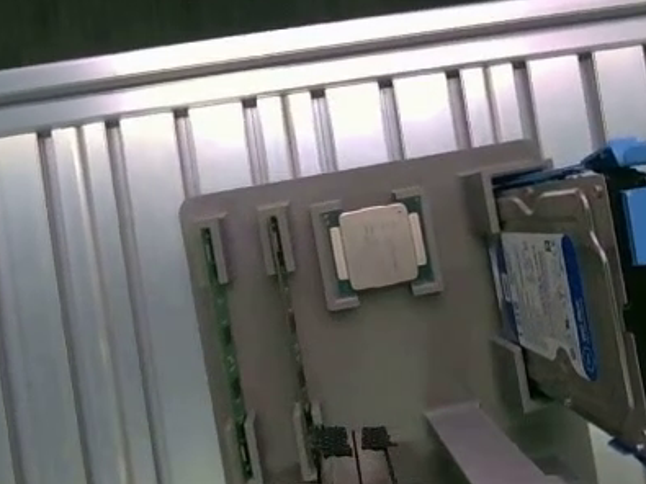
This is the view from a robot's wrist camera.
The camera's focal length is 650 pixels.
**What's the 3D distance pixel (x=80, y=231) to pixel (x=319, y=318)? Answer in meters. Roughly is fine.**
approximately 0.15 m

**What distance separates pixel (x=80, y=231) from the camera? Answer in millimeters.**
approximately 368 mm

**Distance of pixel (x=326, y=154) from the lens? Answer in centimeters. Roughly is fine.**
approximately 37 cm

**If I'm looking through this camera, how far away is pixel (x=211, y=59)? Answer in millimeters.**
approximately 367 mm

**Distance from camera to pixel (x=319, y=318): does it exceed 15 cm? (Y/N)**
Y

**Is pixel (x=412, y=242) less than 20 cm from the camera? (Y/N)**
N

